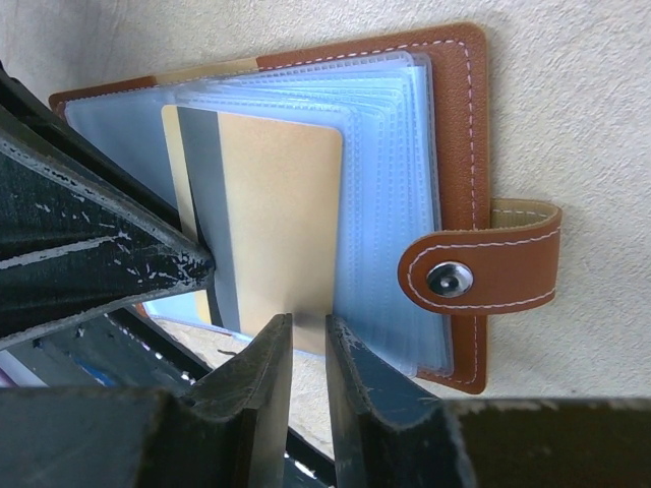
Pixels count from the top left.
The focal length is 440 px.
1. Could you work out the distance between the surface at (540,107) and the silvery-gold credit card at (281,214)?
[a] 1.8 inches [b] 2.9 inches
[b]
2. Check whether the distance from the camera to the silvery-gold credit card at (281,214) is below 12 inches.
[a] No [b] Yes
[b]
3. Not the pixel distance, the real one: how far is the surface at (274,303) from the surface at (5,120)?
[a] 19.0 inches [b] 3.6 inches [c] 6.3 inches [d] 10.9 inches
[b]
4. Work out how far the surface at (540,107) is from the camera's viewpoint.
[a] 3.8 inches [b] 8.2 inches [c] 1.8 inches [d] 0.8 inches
[a]
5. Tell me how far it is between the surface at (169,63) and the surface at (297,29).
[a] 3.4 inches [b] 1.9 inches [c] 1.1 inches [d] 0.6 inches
[b]
